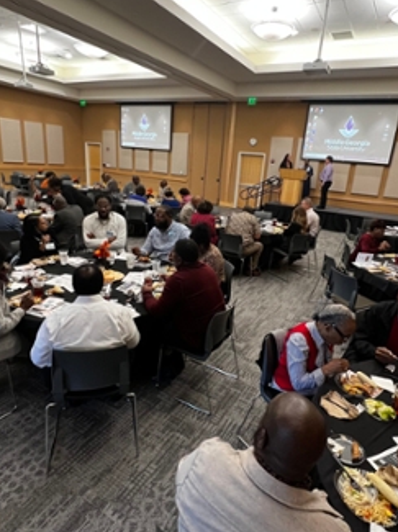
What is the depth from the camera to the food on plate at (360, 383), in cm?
182.4
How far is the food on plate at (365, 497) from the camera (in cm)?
121.8
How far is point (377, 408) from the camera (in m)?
1.658
